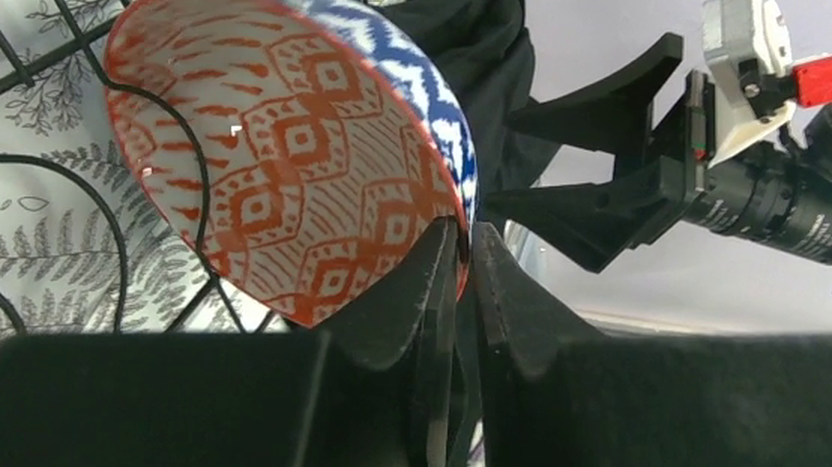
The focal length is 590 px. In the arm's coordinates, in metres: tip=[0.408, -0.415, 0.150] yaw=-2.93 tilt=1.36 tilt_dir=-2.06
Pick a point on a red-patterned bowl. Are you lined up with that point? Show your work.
Red-patterned bowl: at (332, 132)
Where the gripper would land, going straight down: (106, 211)
Error right in the picture ≈ 0.003 m
Error up in the picture ≈ 0.025 m
Picture right, in the arm's axes = (cos(yaw), sin(yaw)) = (cos(-2.93), sin(-2.93)) = (-0.978, -0.210)
Picture up, in the arm's axes = (-sin(yaw), cos(yaw)) = (0.210, -0.978)
Move = error right × picture right + error up × picture up = 0.003 × (-0.978, -0.210) + 0.025 × (0.210, -0.978) = (0.002, -0.025) m
Target = tip + move = (0.408, -0.415) + (0.002, -0.025) = (0.410, -0.440) m
Distance to move = √(0.002² + (-0.025)²) = 0.025 m
Lined up (within 0.02 m)? 0.025 ≥ 0.02, so no
